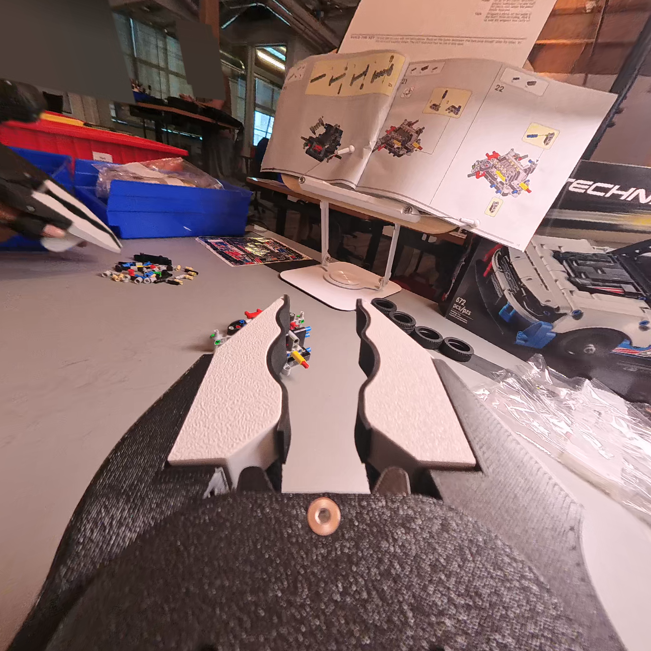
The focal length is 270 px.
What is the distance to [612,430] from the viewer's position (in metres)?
0.28

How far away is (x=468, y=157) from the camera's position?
357 mm

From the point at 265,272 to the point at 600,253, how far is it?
0.48 m

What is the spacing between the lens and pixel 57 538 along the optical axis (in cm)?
14.3

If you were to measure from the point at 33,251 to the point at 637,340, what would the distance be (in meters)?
0.81

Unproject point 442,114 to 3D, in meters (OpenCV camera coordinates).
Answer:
(0.156, -0.281, 0.363)

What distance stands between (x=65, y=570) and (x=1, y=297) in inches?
16.06

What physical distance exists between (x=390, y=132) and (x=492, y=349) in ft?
1.18

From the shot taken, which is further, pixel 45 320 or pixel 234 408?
pixel 45 320

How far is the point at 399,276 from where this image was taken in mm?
2122

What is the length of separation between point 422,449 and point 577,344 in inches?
17.06

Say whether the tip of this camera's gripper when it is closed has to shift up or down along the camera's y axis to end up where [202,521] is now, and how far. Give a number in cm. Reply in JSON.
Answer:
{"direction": "down", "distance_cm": 4.9}

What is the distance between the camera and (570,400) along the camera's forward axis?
32.3cm

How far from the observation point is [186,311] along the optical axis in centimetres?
34.9

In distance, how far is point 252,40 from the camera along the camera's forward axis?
14.686 ft

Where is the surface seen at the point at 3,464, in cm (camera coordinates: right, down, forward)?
(-19.6, 8.5, 16.6)

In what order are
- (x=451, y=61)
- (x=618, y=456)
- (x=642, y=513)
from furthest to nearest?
(x=451, y=61) > (x=618, y=456) > (x=642, y=513)

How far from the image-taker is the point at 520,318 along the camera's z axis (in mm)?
408

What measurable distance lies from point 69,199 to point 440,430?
501 mm

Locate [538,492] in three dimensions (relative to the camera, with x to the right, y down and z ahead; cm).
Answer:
(4.4, 3.5, 5.7)

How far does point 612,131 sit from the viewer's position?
309.4cm

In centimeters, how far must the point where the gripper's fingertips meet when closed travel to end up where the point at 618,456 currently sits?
32.3

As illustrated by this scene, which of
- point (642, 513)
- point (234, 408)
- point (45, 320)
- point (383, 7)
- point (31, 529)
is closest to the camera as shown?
point (234, 408)

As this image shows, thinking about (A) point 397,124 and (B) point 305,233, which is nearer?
(A) point 397,124

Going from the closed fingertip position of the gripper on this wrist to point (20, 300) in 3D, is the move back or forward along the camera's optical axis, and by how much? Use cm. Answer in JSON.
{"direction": "forward", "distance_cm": 14.8}

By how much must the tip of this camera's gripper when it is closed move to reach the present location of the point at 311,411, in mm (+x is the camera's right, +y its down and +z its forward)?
(-13, 93, 98)

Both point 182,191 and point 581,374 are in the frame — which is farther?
point 182,191
